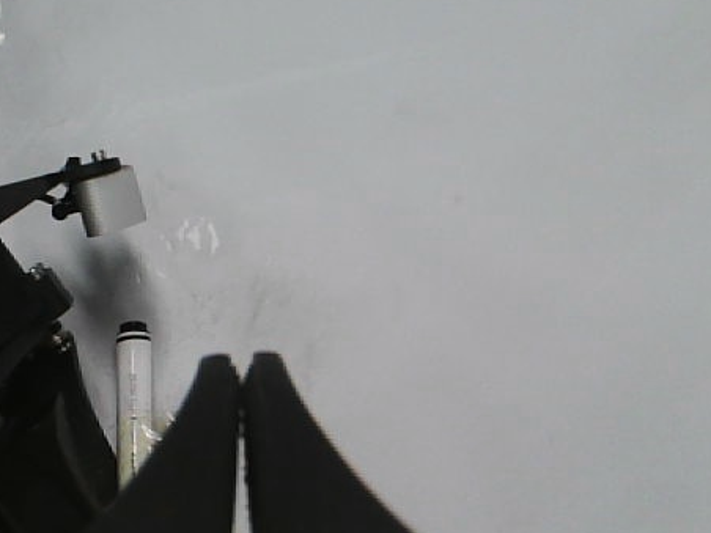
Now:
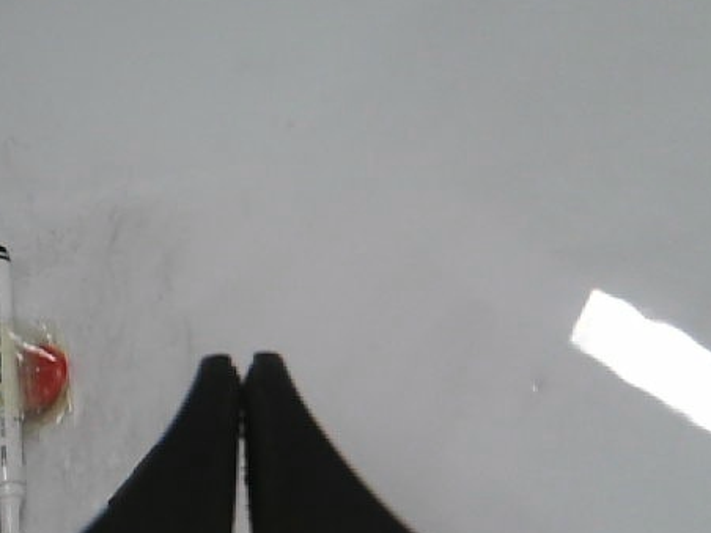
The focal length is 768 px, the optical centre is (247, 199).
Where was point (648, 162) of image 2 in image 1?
out of view
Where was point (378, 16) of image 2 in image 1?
[586, 53]
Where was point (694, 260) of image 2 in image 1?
out of view
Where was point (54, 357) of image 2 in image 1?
hidden
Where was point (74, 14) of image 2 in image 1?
[225, 21]
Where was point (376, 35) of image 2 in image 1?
[582, 82]
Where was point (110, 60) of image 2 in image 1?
[261, 85]
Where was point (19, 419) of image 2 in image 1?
hidden
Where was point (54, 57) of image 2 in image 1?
[202, 75]
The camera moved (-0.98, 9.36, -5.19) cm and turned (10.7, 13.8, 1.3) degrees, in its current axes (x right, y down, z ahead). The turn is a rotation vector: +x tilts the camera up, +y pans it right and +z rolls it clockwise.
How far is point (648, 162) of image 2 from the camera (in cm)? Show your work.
In image 1: out of view, so can't triangulate
Depth by eye ~ 31.0 cm
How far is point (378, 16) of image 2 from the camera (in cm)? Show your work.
In image 1: (586, 53)
Lens distortion: small
Without the rotation = (586, 53) rotated by (-10.7, -13.8, -1.3) degrees = (377, 199)
Disparity in y = 199 - 16 = 183 px
Pixels from centre = 199 - 199 = 0 px
Depth = (focal length * move down - pixels from centre * move ahead) / disparity = (768 * 9.36 - 0 * (-5.19)) / 183 = (7188.48 - 0) / 183 = 7188.48 / 183 = 39.3 cm
